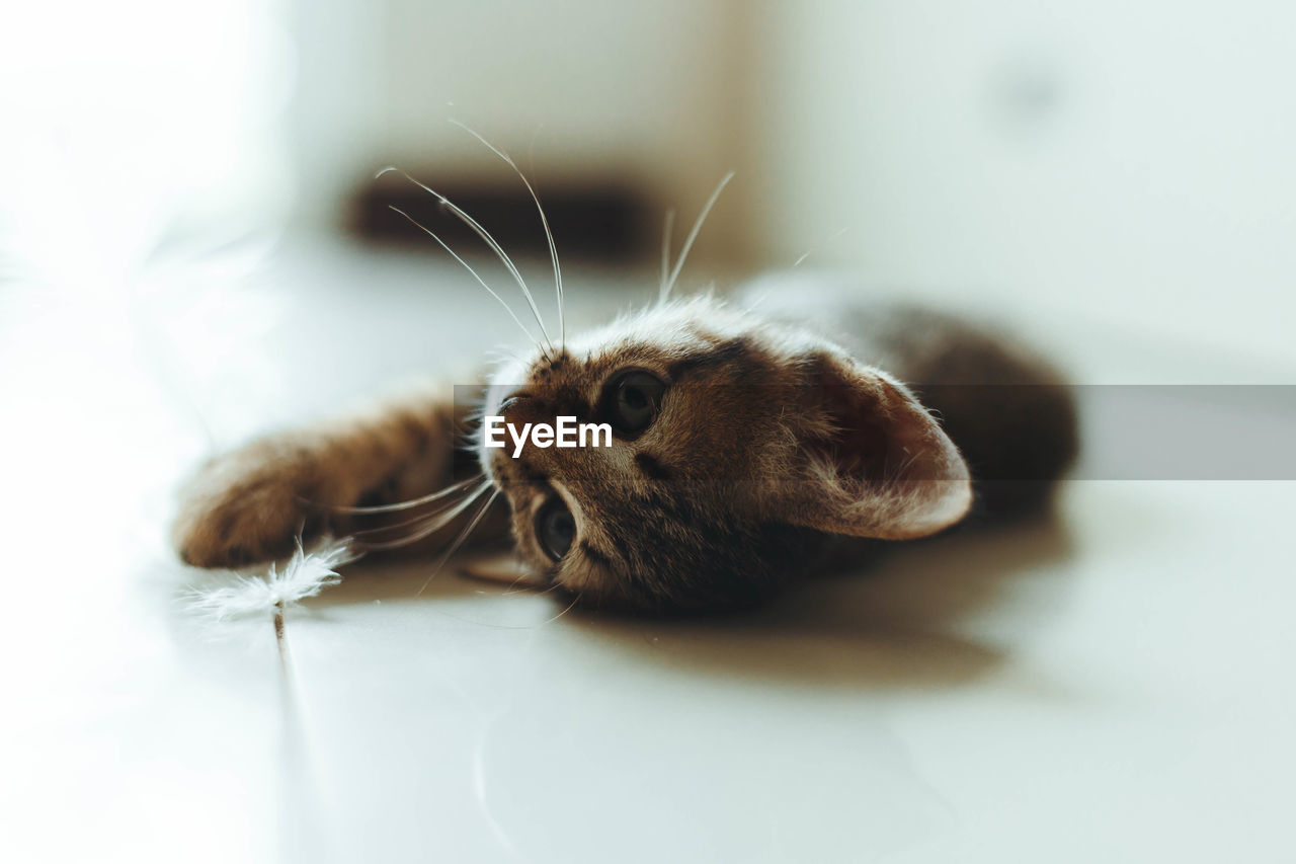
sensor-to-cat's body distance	193 mm
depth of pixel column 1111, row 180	232 mm
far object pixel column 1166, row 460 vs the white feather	pixel column 1166, row 460
